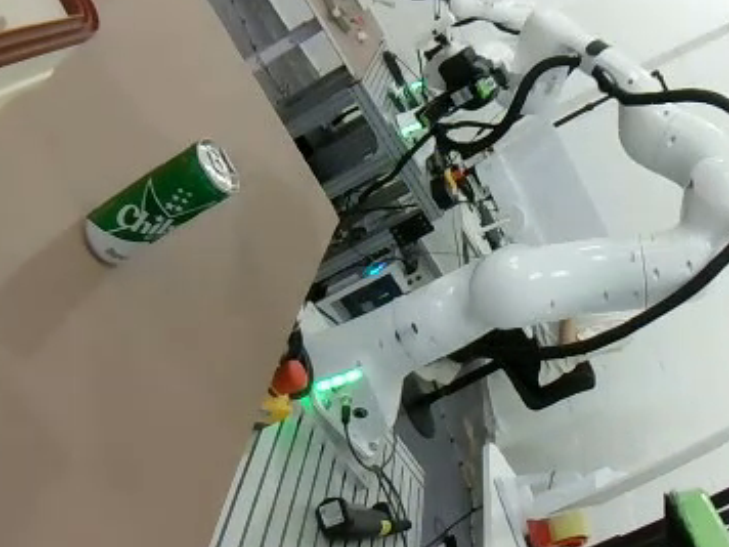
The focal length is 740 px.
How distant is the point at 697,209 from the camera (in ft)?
3.23

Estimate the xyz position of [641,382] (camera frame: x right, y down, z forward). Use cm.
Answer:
(145.2, 56.0, 366.0)

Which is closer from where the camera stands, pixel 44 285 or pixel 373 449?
pixel 44 285

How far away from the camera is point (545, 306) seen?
1.03 meters

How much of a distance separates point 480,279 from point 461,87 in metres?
0.29

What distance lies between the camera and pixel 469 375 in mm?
3840

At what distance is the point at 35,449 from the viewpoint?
1.461 ft

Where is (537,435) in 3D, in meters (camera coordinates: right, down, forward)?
(0.941, 0.882, 3.894)

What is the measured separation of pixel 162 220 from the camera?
0.56 meters

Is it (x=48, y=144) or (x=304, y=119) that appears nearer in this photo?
(x=48, y=144)

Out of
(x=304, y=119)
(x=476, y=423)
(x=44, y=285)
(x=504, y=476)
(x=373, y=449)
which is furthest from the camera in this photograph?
(x=476, y=423)

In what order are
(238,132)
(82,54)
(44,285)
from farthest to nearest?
(238,132) → (82,54) → (44,285)

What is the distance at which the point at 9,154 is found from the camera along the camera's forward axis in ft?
1.74

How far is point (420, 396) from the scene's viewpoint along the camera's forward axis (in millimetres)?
3705

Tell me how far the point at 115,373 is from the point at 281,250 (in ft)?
1.28

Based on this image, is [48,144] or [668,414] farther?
[668,414]

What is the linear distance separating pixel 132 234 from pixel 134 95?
0.766 ft

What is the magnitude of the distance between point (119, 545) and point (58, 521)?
0.06 m

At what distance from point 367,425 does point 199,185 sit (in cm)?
68.7

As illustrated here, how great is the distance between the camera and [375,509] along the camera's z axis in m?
1.08

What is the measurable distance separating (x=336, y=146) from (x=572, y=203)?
969mm

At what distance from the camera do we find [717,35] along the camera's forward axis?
11.961 feet

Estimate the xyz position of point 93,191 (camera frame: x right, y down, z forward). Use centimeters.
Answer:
(-23.6, -7.3, 61.4)
